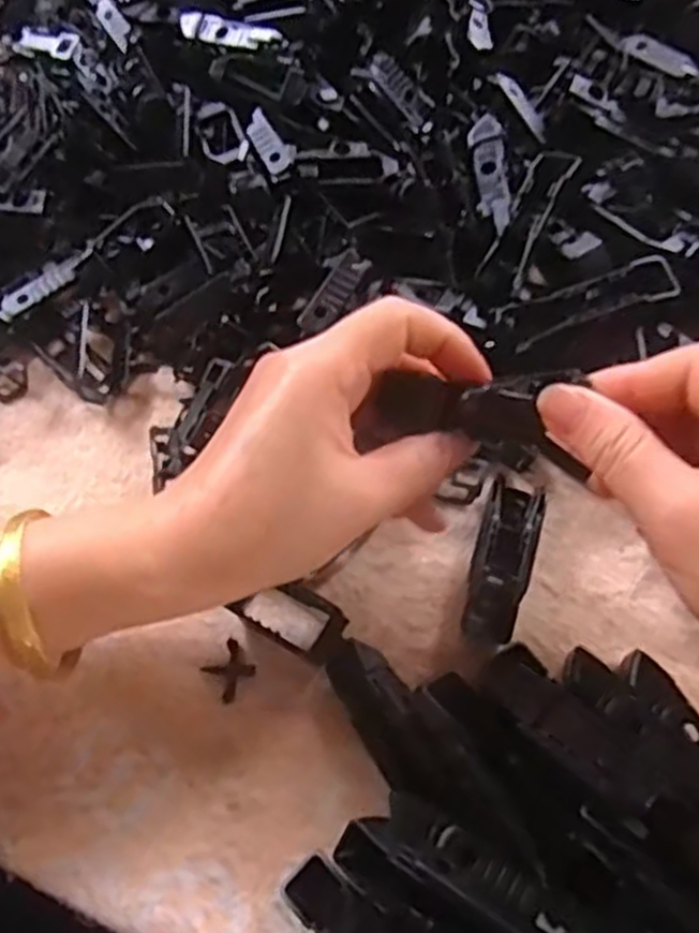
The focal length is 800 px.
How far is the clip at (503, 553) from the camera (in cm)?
30.9
